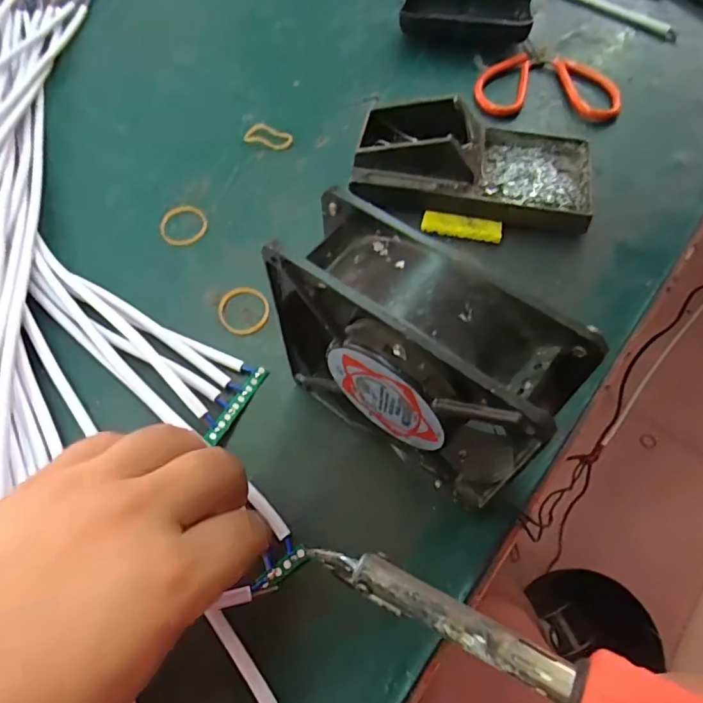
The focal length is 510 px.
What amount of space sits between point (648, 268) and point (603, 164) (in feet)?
0.300

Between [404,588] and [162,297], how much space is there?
0.220 m

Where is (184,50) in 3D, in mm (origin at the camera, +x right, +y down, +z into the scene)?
(-145, -262, 442)

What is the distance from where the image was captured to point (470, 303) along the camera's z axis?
172 mm

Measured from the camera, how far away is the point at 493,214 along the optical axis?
0.330 m

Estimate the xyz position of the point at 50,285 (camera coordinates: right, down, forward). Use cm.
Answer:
(-18.2, -4.0, 30.7)

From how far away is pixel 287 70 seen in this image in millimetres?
431

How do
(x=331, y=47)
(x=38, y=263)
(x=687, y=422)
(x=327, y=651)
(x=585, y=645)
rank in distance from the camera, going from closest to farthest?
(x=327, y=651) → (x=38, y=263) → (x=331, y=47) → (x=585, y=645) → (x=687, y=422)

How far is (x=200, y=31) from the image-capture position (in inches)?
17.95

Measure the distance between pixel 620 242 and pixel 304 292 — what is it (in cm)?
25.3

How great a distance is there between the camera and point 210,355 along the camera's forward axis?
11.48 inches

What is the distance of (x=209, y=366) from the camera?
0.938 ft

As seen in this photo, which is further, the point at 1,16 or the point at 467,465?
the point at 1,16

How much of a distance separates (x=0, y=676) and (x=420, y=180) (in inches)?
12.51

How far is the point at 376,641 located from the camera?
0.736ft

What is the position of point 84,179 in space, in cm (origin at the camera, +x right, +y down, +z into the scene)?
(-19.1, -12.3, 36.4)

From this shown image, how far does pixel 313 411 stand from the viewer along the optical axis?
0.282 metres

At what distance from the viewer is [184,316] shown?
304mm

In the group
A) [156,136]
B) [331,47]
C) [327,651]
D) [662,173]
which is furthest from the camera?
[331,47]

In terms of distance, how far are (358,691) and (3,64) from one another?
1.728 ft

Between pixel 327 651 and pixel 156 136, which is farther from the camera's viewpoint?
pixel 156 136

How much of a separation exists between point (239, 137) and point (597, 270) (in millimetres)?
277

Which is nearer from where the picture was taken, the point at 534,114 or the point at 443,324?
the point at 443,324
